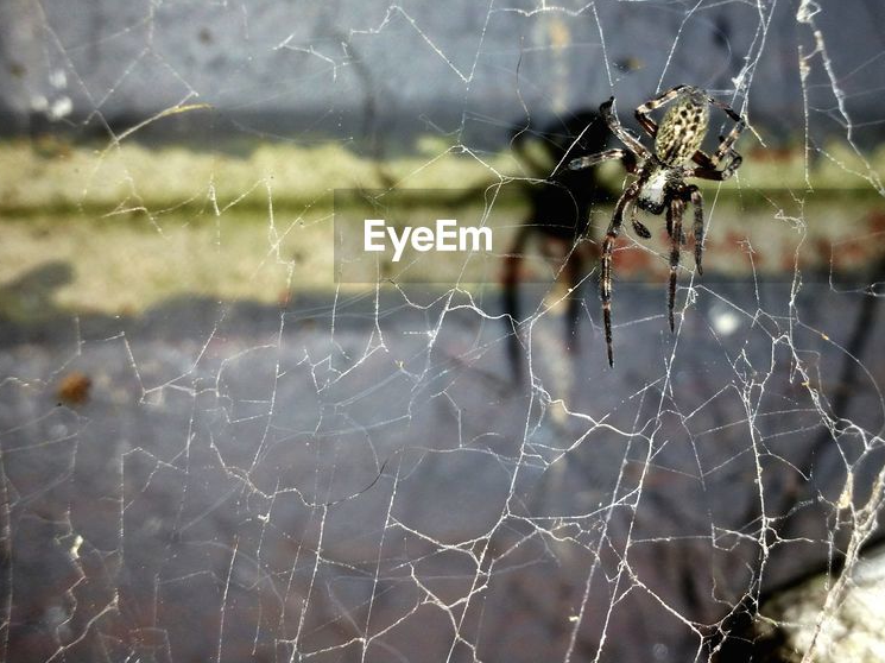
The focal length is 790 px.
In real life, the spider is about 2.3 cm long.
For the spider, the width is 1.3 cm.
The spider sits 6.4 cm from the camera.
